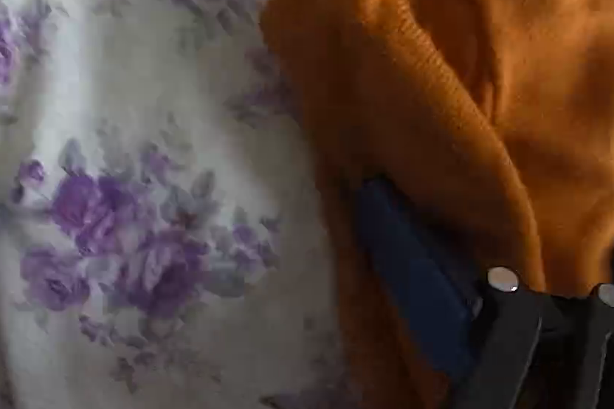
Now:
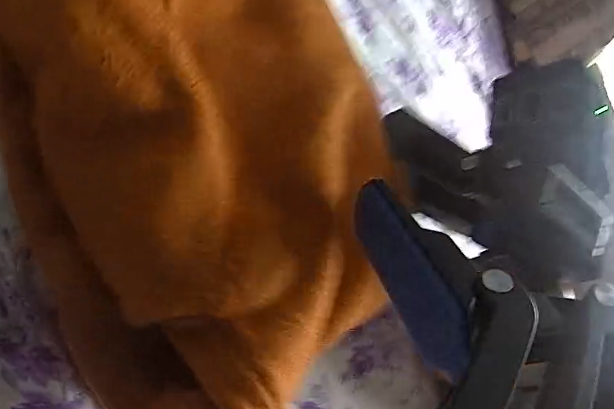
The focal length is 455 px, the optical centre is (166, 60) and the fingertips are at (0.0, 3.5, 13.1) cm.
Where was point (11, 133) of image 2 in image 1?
[343, 227]
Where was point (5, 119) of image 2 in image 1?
[338, 212]
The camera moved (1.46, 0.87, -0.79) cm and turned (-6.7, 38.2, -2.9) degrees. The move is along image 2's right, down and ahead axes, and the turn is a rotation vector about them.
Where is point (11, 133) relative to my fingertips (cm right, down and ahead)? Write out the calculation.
In image 1: (343, 227)
Lens distortion: too large to triangulate
Depth by eye: about 11.1 cm
Right of the camera: about -4.0 cm
Down from the camera: about 1.9 cm
From the fingertips = (right, down, depth) - fingertips = (-4.0, 1.9, 11.1) - (0.0, 3.5, 13.1) = (-4.0, -1.6, -2.0) cm
Is that point where the fingertips would close? no
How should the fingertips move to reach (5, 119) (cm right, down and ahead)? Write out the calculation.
In image 1: (338, 212)
Lens distortion: too large to triangulate
Depth by eye: about 11.2 cm
Right of the camera: about -4.2 cm
Down from the camera: about 1.5 cm
From the fingertips = (right, down, depth) - fingertips = (-4.2, 1.5, 11.2) - (0.0, 3.5, 13.1) = (-4.2, -2.0, -1.9) cm
Is that point where the fingertips would close? no
